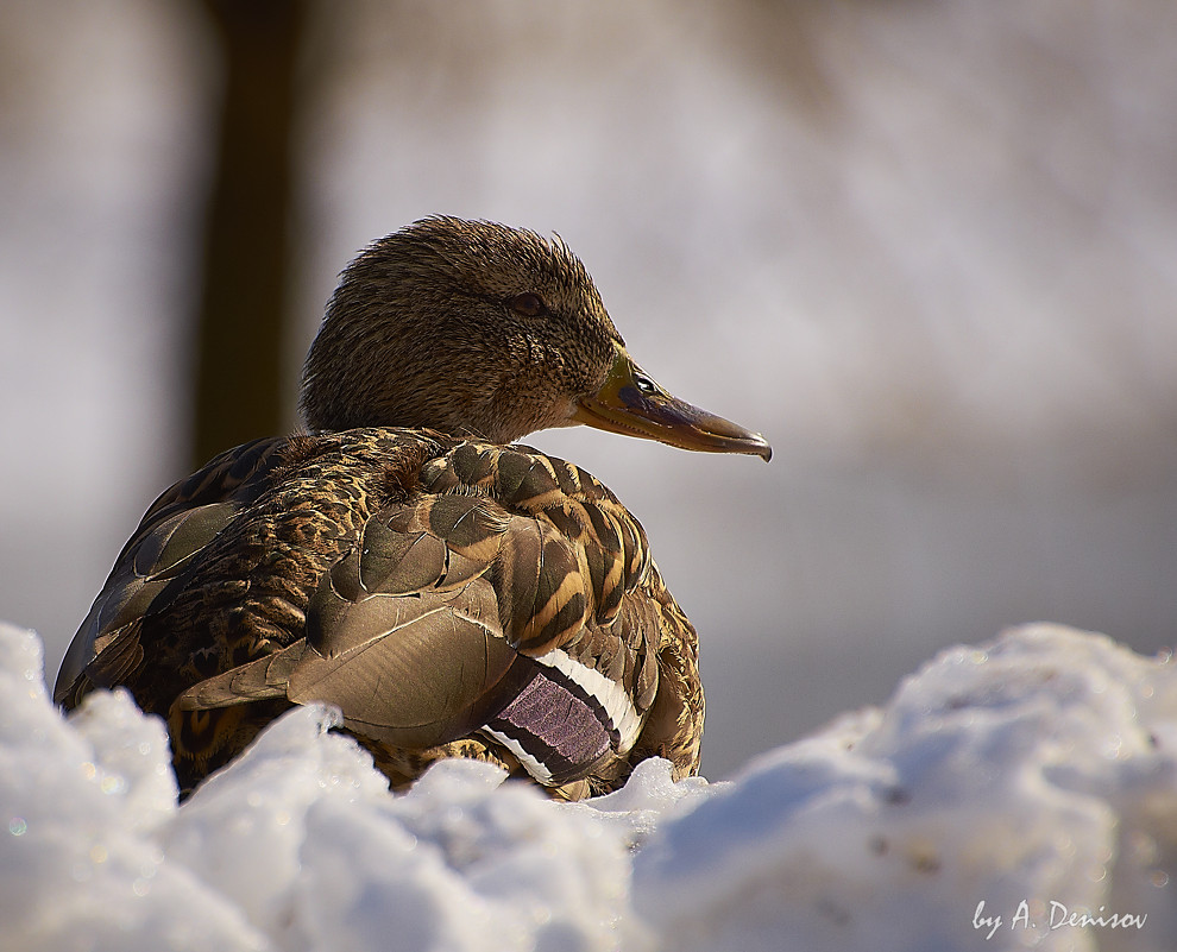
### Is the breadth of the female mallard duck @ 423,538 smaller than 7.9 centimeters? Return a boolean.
False

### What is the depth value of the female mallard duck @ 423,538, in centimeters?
42.4 centimeters.

